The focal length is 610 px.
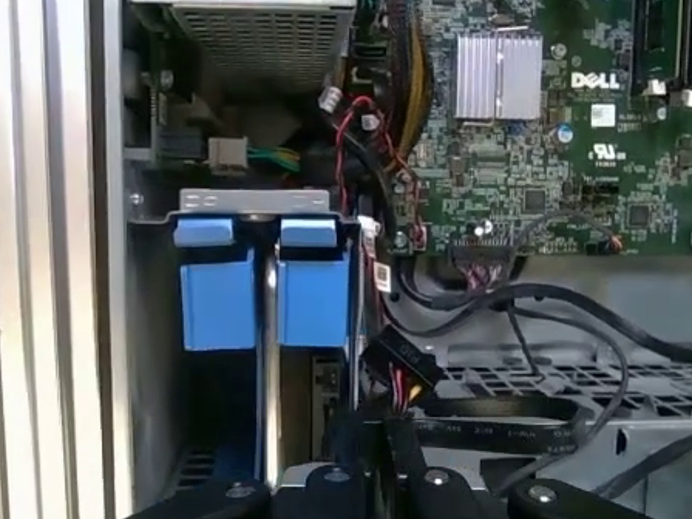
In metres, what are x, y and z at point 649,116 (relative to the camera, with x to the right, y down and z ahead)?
(0.162, -0.076, 0.330)

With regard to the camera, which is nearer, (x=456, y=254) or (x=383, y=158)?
(x=383, y=158)

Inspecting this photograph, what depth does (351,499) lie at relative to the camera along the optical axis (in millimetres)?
101

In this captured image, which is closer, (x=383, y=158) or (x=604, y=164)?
(x=383, y=158)

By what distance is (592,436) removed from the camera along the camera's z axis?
256 mm

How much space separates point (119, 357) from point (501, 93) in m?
0.231

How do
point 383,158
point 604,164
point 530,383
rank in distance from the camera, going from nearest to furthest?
1. point 383,158
2. point 530,383
3. point 604,164

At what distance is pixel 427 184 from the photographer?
1.055 ft

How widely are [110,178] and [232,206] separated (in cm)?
3.5

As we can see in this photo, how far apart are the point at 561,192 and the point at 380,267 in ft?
0.377

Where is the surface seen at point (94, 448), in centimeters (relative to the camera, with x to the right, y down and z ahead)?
(-14.1, 10.6, 33.8)

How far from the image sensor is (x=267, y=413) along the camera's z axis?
0.197 m

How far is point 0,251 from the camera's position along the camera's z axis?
323 millimetres

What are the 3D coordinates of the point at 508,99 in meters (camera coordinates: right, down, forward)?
(0.083, -0.081, 0.313)

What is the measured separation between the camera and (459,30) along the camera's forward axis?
1.035 ft

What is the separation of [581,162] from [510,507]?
0.868 ft

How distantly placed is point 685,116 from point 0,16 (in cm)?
36.9

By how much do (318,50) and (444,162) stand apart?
123 mm

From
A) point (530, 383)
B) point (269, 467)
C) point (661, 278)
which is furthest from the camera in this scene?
point (661, 278)

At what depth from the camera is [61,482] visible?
338mm

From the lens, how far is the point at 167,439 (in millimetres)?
240

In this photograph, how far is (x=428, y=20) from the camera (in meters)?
0.314
